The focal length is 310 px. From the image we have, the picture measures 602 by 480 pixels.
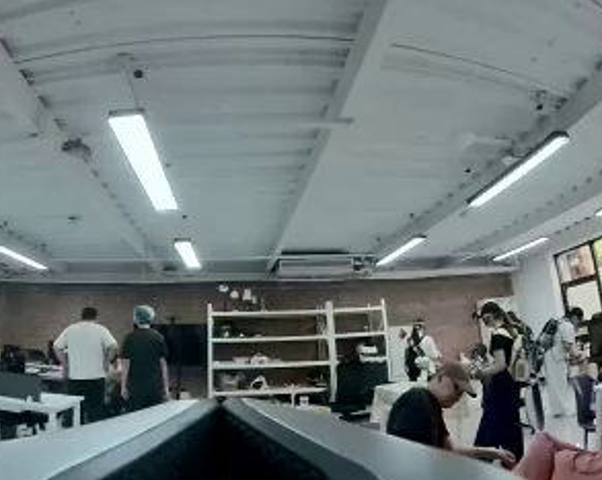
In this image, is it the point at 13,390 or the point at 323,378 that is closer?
the point at 13,390

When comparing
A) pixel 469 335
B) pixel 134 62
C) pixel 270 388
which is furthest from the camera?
pixel 469 335

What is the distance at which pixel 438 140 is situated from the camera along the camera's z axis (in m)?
2.72

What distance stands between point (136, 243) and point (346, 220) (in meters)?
2.88

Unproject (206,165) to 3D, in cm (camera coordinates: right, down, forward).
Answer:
(-83.0, -68.6, 265.8)

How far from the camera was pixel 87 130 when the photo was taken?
1925 millimetres

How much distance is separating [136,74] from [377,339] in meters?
5.28

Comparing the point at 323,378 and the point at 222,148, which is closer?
the point at 222,148

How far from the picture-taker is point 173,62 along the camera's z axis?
159.7cm

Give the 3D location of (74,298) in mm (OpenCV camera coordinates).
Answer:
(-3907, 1031, 4427)

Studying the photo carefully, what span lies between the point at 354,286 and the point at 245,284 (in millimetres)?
1938

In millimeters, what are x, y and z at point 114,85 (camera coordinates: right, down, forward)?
(-1142, -1021, 1627)

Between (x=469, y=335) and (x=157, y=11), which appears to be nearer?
(x=157, y=11)

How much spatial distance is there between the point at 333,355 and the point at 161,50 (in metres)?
4.80

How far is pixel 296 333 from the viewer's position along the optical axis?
5.23 m

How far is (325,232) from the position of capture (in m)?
4.74

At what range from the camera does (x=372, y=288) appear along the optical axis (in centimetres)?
566.9

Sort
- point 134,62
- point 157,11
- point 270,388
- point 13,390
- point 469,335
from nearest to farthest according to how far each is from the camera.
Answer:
point 157,11 < point 134,62 < point 13,390 < point 270,388 < point 469,335

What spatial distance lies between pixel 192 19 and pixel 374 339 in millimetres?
5326

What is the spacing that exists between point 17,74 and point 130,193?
1.75m

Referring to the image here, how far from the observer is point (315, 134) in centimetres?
247.0

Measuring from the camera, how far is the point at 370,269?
18.418 feet

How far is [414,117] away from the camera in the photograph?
7.871 ft
